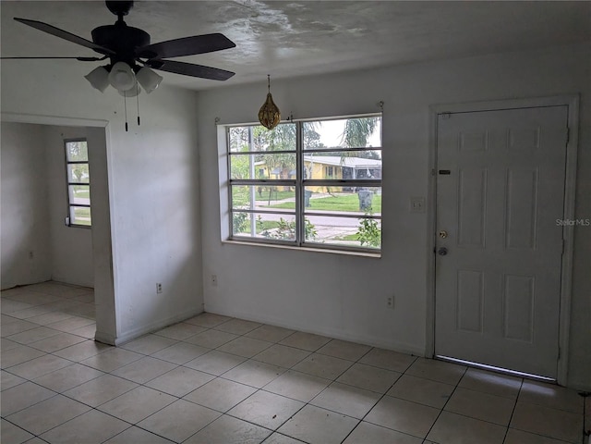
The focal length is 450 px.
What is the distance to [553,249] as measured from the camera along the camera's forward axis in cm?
327

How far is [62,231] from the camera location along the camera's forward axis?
20.8 ft

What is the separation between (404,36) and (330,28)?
0.52m

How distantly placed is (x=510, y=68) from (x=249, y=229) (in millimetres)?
2839

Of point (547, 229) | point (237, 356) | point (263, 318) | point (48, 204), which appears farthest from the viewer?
point (48, 204)

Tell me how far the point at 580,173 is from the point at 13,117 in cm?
404

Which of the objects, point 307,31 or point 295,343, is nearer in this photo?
point 307,31

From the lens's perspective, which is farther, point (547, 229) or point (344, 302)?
point (344, 302)

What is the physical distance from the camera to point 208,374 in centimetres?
354

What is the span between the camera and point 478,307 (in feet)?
11.8

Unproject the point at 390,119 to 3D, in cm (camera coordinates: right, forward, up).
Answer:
(79, 381, 86)

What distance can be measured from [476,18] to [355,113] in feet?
4.94

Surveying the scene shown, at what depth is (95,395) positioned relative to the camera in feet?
10.6

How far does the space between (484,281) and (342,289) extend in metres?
1.23

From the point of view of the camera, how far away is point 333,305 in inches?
167

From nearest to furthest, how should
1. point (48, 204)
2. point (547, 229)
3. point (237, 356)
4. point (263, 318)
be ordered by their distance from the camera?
1. point (547, 229)
2. point (237, 356)
3. point (263, 318)
4. point (48, 204)

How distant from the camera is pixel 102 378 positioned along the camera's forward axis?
11.4 ft

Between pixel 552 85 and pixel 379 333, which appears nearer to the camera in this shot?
pixel 552 85

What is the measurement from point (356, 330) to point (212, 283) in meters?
1.73

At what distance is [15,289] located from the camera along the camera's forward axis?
238 inches

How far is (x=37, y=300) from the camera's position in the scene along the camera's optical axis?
5594 mm

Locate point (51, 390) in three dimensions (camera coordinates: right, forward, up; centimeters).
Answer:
(-177, 329, -122)

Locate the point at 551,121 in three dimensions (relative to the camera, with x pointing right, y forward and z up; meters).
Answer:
(1.81, 3.21, 0.71)
